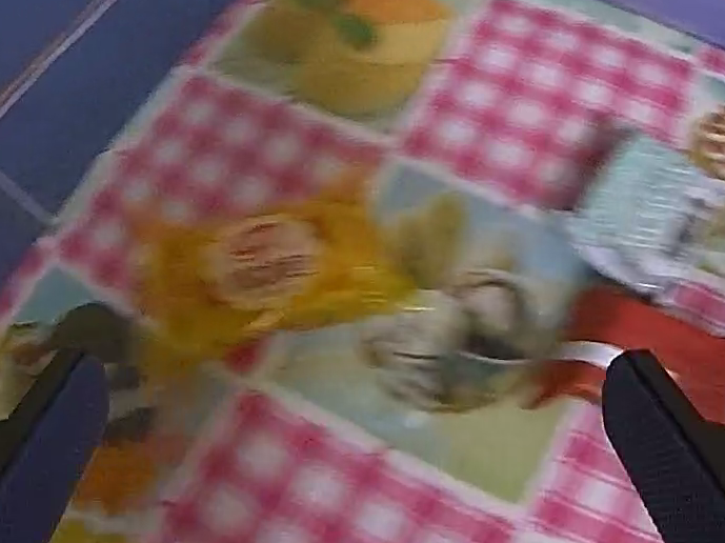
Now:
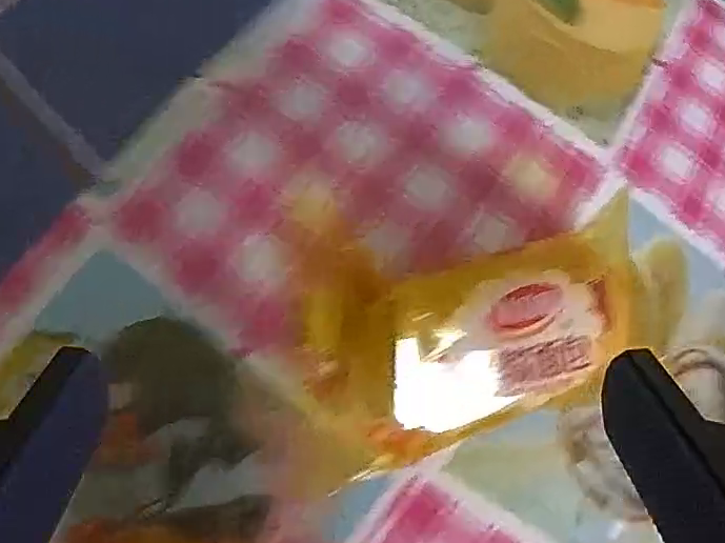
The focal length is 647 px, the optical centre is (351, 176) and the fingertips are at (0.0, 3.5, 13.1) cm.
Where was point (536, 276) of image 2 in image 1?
[262, 220]
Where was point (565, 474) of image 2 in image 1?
[365, 377]
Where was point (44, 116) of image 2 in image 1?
[15, 194]
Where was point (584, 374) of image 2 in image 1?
[310, 283]
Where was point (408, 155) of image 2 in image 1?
[237, 172]
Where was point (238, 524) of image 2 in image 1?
[134, 429]
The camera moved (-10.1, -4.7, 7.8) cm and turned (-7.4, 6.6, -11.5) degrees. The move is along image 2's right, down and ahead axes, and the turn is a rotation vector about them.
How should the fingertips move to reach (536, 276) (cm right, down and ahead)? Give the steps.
Match in image 1: (262, 220)
Lens distortion: small
Corrected for the turn = (262, 220) rotated by (7.4, -6.6, 11.5) degrees = (186, 110)
Disparity in x = 186 - 536 = -350 px
Pixels from centre = 186 - 351 = -165 px
Depth = (focal length × move right - pixels from centre × move ahead) / disparity = (647 × (-10.1) - (-165) × 7.8) / (-350) = (-6534.7 - (-1287)) / (-350) = -5247.7 / (-350) = 15.0 cm
Right of the camera ≈ 4.5 cm
Down from the camera ≈ 2.4 cm
Offset = (right, down, depth) - fingertips = (4.5, 2.4, 15.0) - (0.0, 3.5, 13.1) = (4.5, -1.1, 1.9) cm
Between the fingers? no
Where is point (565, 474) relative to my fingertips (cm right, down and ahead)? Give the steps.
Match in image 1: (365, 377)
Lens distortion: too large to triangulate
Estimated depth ≈ 17.3 cm
Right of the camera ≈ 6.5 cm
Down from the camera ≈ 9.0 cm
Offset = (right, down, depth) - fingertips = (6.5, 9.0, 17.3) - (0.0, 3.5, 13.1) = (6.5, 5.5, 4.2) cm
Between the fingers? no
